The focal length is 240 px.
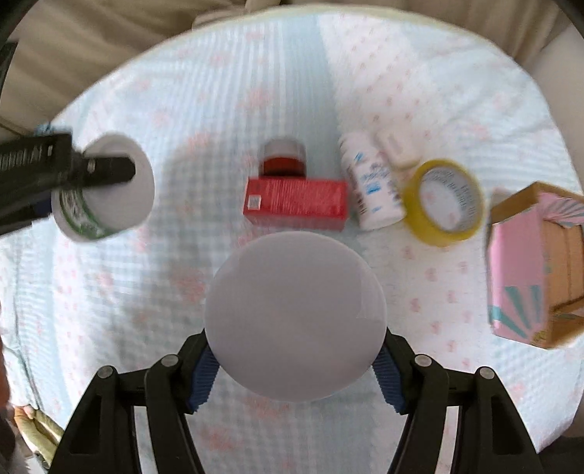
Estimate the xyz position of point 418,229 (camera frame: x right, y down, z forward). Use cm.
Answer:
(13.7, -1.0, 23.2)

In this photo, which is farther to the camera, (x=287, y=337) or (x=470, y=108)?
(x=470, y=108)

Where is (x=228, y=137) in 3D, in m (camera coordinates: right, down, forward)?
(-0.086, -0.136, 0.295)

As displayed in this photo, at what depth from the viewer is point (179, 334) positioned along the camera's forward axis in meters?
0.25

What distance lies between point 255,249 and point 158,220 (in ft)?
0.87

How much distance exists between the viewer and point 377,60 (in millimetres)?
296

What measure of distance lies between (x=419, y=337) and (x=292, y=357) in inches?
8.45

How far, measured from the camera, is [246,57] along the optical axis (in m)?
0.33

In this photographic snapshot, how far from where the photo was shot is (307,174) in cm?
27.3

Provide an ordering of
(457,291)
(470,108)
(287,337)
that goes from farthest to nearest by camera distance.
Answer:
(470,108) > (457,291) > (287,337)

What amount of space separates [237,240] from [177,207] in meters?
0.10

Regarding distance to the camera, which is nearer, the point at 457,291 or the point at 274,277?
the point at 274,277

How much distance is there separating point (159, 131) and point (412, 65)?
1.429 feet

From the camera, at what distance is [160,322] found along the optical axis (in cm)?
25.5

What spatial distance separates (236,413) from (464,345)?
0.29 meters

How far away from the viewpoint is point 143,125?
1.070 feet

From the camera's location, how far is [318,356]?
7.6 centimetres

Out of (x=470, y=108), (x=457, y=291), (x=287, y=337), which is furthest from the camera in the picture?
(x=470, y=108)

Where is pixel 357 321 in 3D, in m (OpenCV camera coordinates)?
(0.023, 0.029, 0.077)

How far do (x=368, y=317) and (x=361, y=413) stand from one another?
0.728 feet

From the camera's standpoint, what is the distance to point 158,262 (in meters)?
0.27

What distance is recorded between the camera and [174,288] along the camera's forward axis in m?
0.26
